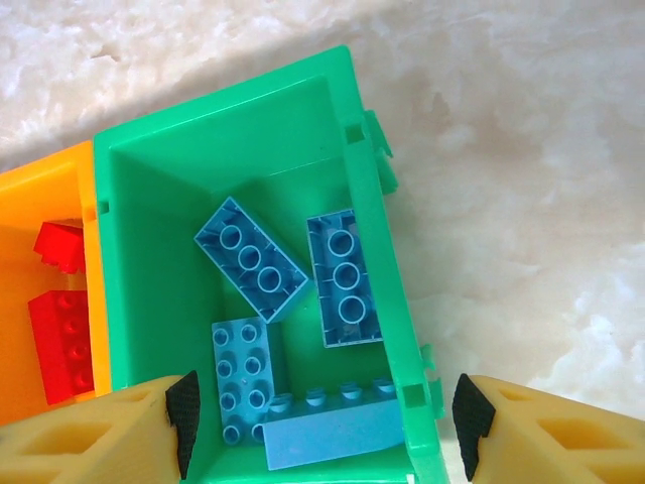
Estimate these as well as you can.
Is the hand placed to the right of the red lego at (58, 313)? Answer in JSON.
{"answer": true}

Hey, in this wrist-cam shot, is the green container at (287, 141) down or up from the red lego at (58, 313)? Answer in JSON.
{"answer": "up"}

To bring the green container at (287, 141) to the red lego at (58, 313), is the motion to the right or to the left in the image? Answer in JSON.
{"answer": "left"}

